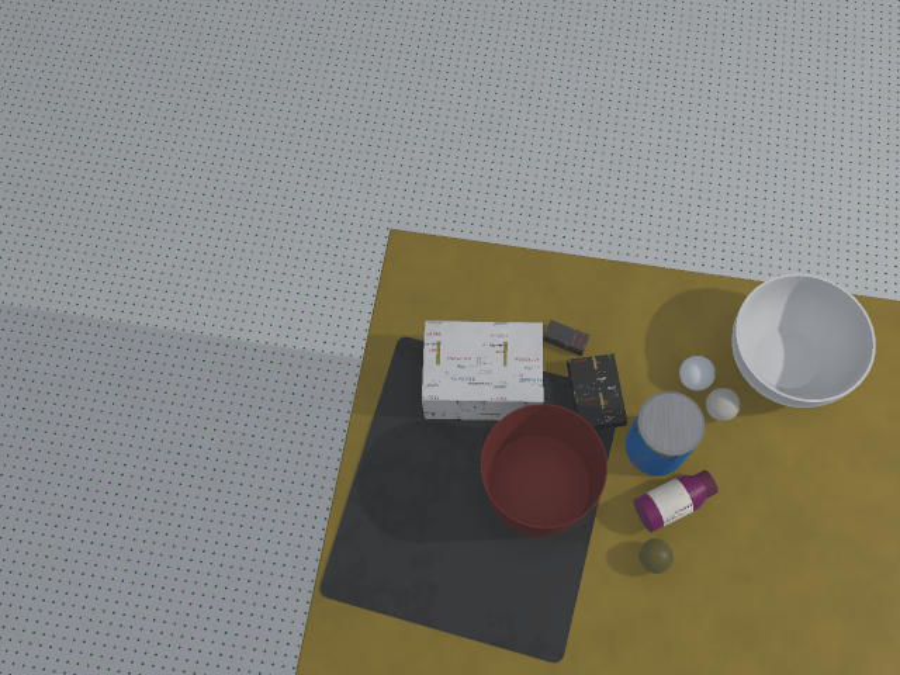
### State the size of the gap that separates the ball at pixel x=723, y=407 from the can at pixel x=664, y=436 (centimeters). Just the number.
4

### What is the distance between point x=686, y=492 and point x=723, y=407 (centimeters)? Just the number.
12

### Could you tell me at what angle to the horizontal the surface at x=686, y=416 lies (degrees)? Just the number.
0

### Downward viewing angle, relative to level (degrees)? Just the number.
69

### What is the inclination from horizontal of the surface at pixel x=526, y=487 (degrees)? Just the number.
0

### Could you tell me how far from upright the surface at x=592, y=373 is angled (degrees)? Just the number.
90

